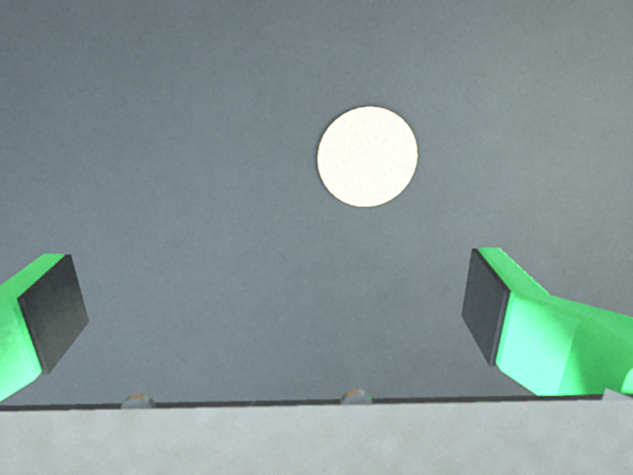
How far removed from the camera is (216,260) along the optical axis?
0.423 m

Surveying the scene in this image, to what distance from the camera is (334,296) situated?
1.460 feet

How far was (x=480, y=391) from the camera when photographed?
50.3 centimetres

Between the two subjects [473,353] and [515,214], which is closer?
[515,214]

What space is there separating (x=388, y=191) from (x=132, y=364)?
0.323 metres

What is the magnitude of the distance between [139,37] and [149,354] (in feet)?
1.008

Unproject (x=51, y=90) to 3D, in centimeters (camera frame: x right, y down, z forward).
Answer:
(-21.8, -12.1, 35.8)

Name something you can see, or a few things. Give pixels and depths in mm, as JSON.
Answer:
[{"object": "coaster", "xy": [367, 156], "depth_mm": 389}]

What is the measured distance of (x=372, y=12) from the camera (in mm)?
349

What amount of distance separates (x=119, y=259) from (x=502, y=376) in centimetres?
43.3

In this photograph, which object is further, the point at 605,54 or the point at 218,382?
the point at 218,382

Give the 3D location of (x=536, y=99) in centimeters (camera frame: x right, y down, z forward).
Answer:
(19.3, -12.1, 38.2)

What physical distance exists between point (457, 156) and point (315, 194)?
5.30 inches

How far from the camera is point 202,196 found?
15.67 inches

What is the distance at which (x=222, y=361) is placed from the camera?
18.41 inches

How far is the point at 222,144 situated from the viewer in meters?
0.382

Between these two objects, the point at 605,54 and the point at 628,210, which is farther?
the point at 628,210

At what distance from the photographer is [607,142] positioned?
40.0cm
